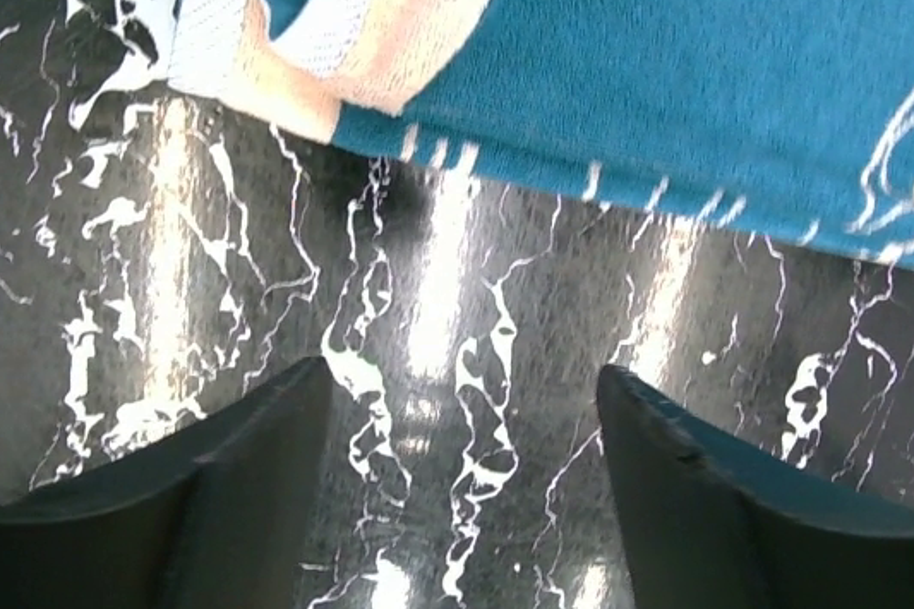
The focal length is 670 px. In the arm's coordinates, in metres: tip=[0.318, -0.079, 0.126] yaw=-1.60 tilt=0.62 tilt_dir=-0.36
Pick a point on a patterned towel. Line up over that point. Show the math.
Patterned towel: at (775, 57)
Going straight down, the gripper lands at: (399, 261)
Gap right in the image ~ 0.138 m
Gap up in the image ~ 0.078 m
Image right, in the arm's axes = (cos(yaw), sin(yaw)) = (cos(-1.60), sin(-1.60)) = (-0.029, -1.000)
Image up, in the arm's axes = (-sin(yaw), cos(yaw)) = (1.000, -0.029)
Move = gap right * image right + gap up * image up = 0.138 * (-0.029, -1.000) + 0.078 * (1.000, -0.029) = (0.074, -0.140) m
Target = tip + move = (0.318, -0.079) + (0.074, -0.140) = (0.392, -0.219) m
Length of the move = sqrt(0.074**2 + (-0.140)**2) = 0.158 m
Lined up before the move (within 0.02 m)? 0.158 >= 0.02, so no
